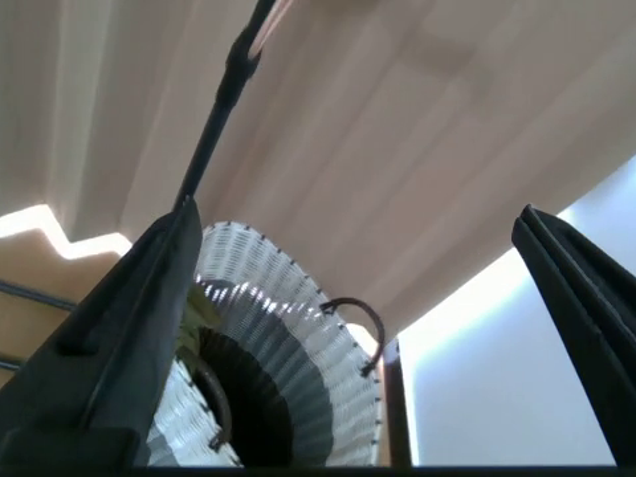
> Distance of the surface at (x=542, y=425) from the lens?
828 mm
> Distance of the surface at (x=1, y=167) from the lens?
937 mm
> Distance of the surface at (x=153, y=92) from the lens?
833 mm
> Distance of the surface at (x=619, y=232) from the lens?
828 mm
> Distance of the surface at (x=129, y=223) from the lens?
1119 mm
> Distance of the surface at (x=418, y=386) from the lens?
1165 mm
